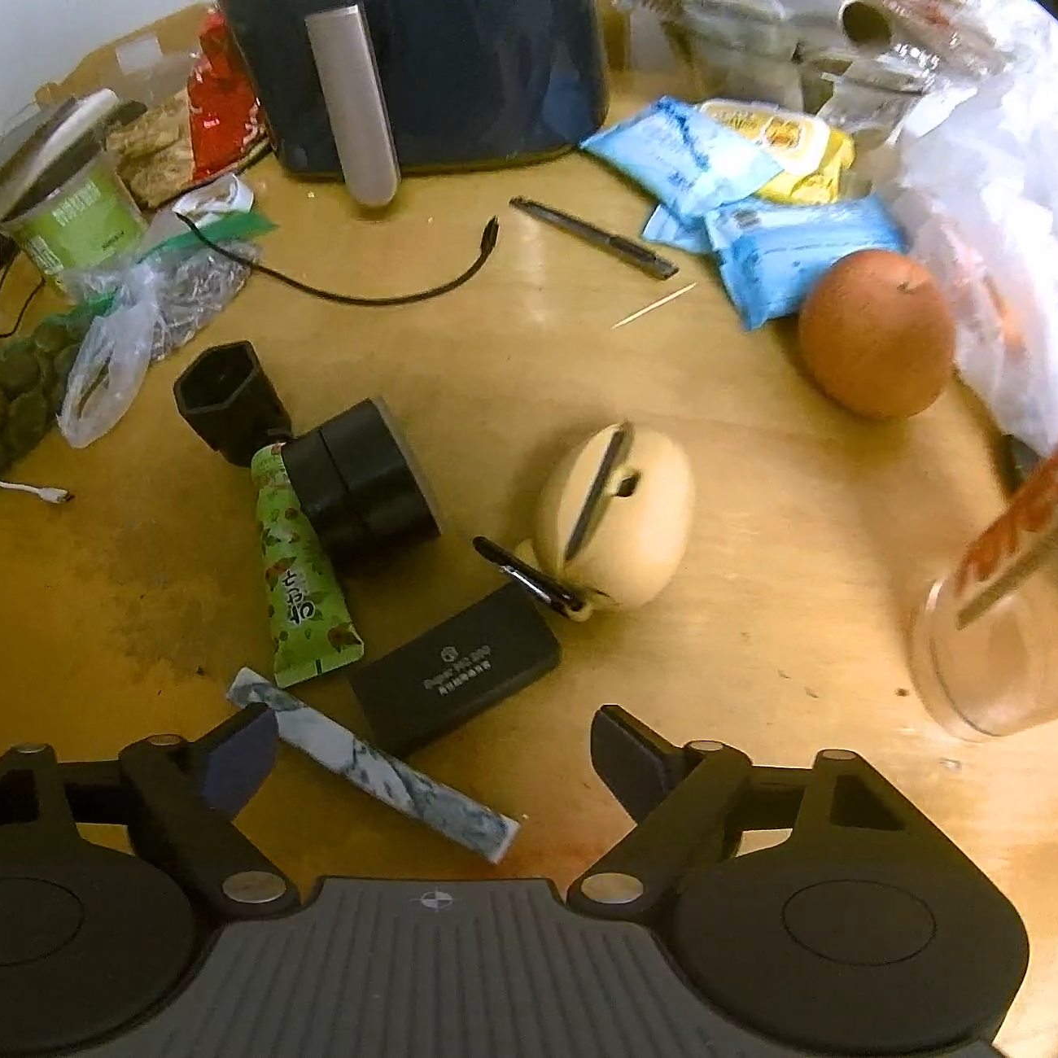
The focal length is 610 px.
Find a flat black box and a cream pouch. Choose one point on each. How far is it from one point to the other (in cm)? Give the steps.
Flat black box: pixel (454, 666), depth ≈ 19.0 cm
Cream pouch: pixel (619, 521), depth ≈ 17.7 cm
Gap across the image ≈ 6.7 cm
Depth gap = 19.0 − 17.7 = 1.3 cm
Distance = √(gap across the image² + depth gap²) = √(6.7² + 1.3²) = 6.8 cm
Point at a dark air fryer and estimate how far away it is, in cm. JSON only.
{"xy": [441, 73], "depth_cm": 25.7}
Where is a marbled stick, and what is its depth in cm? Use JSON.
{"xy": [377, 772], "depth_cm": 18.7}
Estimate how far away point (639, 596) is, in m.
0.183
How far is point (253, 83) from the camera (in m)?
0.276
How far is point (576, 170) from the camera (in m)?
0.316
